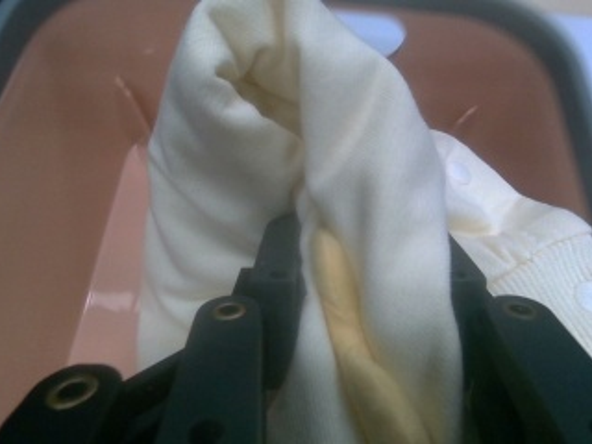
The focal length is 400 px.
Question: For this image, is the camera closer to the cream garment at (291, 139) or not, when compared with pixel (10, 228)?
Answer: yes

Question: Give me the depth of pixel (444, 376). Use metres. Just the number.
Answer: 0.075

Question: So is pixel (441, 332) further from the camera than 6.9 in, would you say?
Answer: no

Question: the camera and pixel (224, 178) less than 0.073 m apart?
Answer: no

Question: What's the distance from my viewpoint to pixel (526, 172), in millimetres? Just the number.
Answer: 149

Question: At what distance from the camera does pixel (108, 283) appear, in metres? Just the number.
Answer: 0.186

